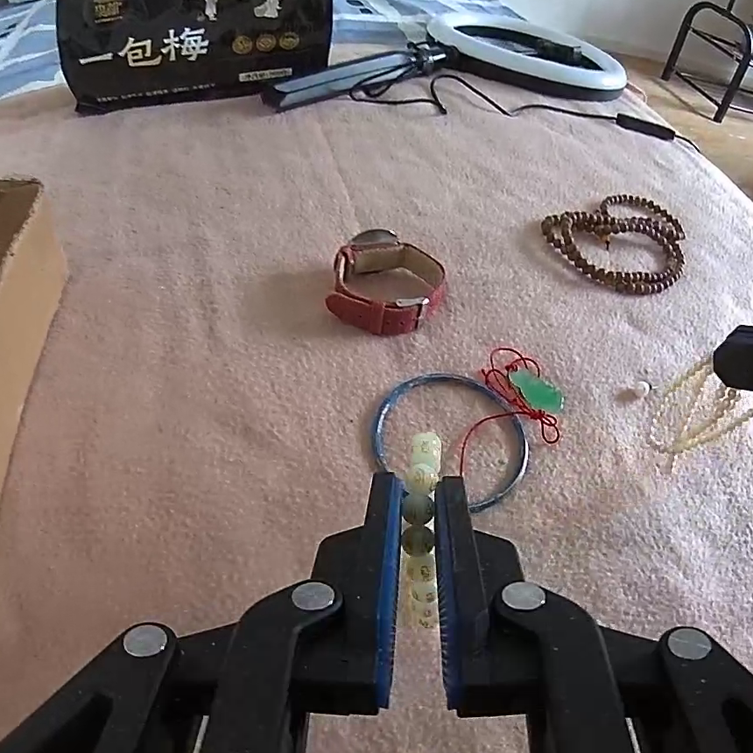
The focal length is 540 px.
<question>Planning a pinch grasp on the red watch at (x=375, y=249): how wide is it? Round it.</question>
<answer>Around 6 centimetres across.</answer>
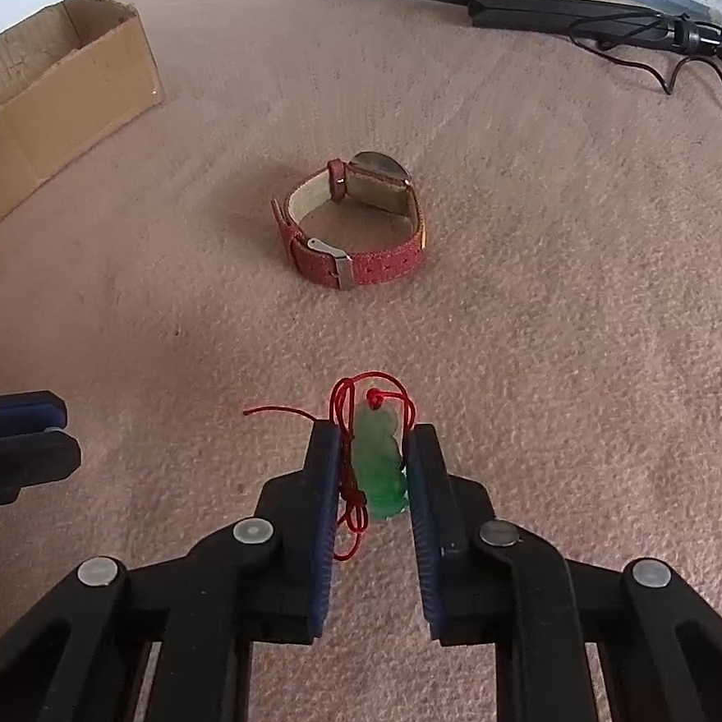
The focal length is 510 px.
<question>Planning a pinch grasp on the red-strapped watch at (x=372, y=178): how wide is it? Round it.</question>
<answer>Around 6 centimetres across.</answer>
